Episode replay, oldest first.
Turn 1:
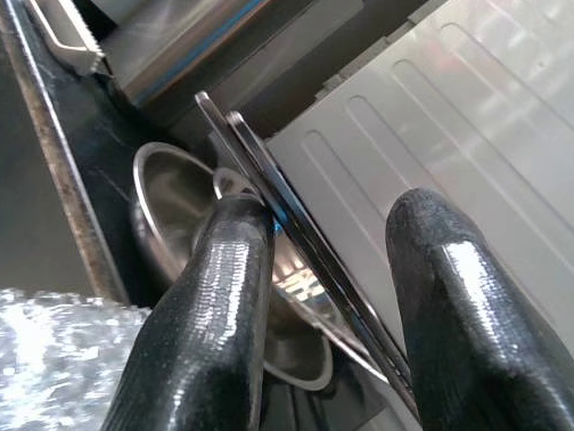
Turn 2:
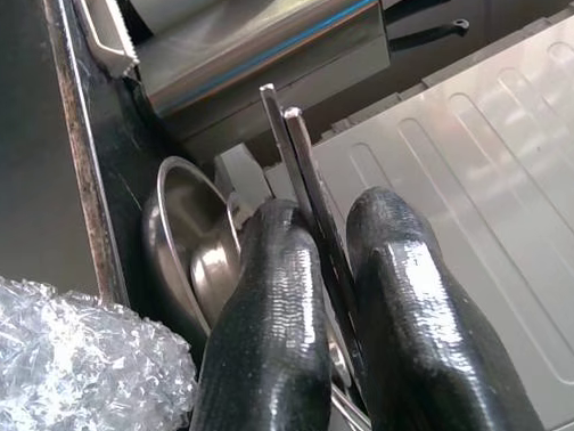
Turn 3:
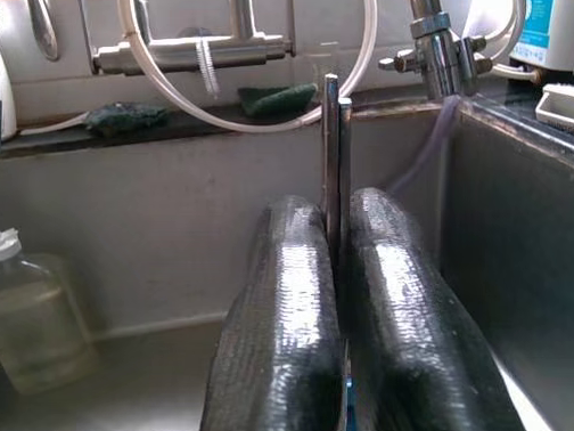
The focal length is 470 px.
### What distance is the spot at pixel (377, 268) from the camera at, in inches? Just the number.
2.7

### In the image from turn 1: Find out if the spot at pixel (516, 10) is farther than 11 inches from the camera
yes

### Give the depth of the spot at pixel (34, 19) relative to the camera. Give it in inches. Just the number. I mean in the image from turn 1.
13.8

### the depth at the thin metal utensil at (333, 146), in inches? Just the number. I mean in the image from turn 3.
3.1

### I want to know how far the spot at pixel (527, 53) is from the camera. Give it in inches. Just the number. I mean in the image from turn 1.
23.0

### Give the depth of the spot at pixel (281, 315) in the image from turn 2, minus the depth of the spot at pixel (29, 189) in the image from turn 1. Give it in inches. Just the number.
-8.1

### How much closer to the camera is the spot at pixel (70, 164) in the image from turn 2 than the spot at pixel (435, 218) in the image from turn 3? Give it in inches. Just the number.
9.4

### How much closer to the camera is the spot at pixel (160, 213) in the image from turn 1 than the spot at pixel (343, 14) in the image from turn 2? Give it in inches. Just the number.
3.9

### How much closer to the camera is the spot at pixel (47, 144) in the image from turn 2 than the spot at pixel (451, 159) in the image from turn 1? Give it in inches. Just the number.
12.2

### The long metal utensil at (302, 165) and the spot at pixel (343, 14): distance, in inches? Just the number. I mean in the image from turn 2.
14.2

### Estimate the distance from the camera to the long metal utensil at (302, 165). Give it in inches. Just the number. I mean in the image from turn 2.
3.4

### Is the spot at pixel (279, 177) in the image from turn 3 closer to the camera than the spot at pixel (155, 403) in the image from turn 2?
no

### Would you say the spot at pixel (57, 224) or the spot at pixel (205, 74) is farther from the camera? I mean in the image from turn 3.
spot at pixel (57, 224)

